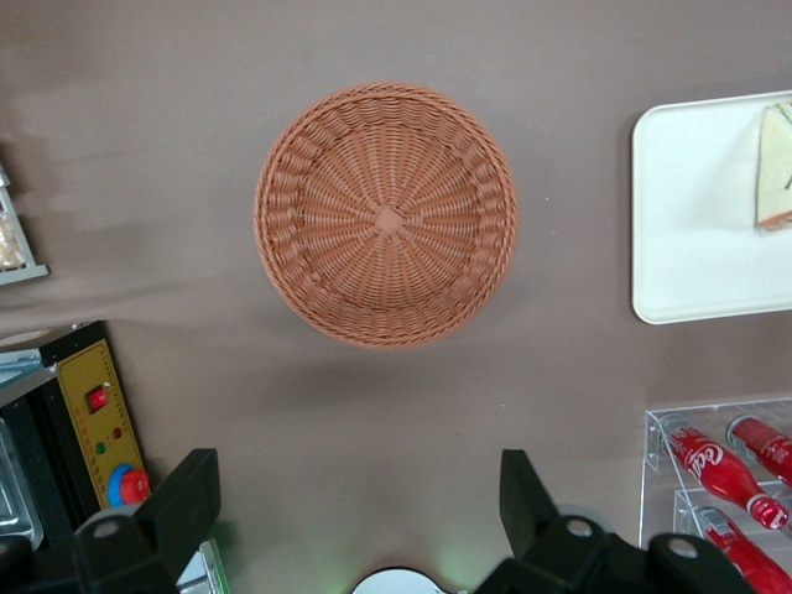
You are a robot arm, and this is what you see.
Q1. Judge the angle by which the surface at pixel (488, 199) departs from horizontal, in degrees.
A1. 56

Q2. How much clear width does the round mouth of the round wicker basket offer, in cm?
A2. 27.6

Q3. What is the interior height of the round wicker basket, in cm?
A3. 4.9

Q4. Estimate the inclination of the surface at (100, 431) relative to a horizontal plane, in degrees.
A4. 89

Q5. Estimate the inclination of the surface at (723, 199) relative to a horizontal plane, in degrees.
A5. 0

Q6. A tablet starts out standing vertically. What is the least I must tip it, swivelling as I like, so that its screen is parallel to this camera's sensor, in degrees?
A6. 78

